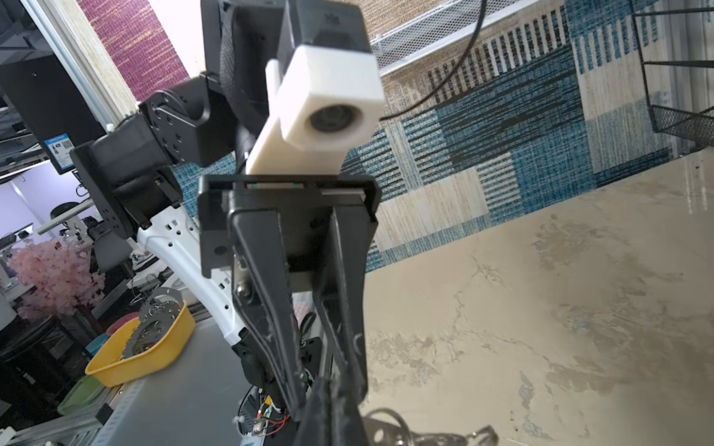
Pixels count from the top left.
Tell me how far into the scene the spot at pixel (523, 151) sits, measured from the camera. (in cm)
68.4 centimeters.

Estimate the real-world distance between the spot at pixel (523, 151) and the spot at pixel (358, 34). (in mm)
660 millimeters.

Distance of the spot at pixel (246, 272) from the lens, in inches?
6.6 inches.

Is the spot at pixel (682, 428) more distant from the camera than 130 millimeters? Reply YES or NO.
YES.

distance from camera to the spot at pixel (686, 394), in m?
0.347 meters.

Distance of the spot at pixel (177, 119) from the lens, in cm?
23.3 centimeters.

